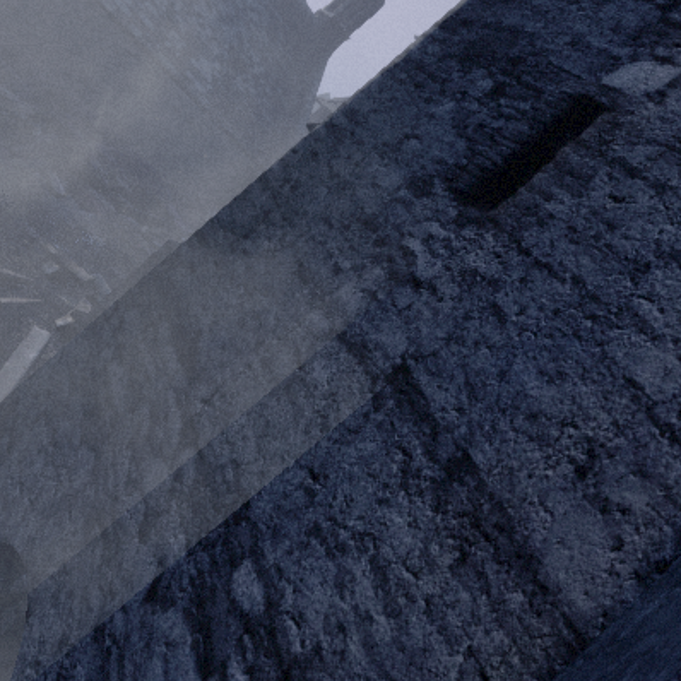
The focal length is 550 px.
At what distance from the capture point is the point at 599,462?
5.98ft

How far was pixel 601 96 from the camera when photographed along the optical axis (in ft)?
8.19

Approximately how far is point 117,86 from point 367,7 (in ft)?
42.4

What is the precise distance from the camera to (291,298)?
10.3ft

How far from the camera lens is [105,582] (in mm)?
2928

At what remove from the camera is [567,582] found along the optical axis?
174 centimetres

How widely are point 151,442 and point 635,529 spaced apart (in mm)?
2453

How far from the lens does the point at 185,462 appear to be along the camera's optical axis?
118 inches

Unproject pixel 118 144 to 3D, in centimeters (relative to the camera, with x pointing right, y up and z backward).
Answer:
(-628, 575, -1615)

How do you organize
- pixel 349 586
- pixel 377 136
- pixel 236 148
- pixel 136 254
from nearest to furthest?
pixel 349 586
pixel 377 136
pixel 136 254
pixel 236 148

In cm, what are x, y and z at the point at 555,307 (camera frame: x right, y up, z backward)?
(89, 14, -216)

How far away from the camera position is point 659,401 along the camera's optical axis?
1.78m

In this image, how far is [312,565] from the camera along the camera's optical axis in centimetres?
231

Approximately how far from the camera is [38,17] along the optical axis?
16.4 metres

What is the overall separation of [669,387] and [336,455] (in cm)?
136

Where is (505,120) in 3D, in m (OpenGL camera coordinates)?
(0.92, 1.23, -2.81)

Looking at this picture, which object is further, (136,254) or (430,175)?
(136,254)

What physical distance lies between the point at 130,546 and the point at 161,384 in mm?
874

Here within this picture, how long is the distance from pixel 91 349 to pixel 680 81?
3948 millimetres

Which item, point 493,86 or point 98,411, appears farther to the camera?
point 98,411

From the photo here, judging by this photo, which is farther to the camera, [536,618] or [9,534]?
[9,534]

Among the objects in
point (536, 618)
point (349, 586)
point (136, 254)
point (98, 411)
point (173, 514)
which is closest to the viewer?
point (536, 618)

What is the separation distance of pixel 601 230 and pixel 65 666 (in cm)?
301
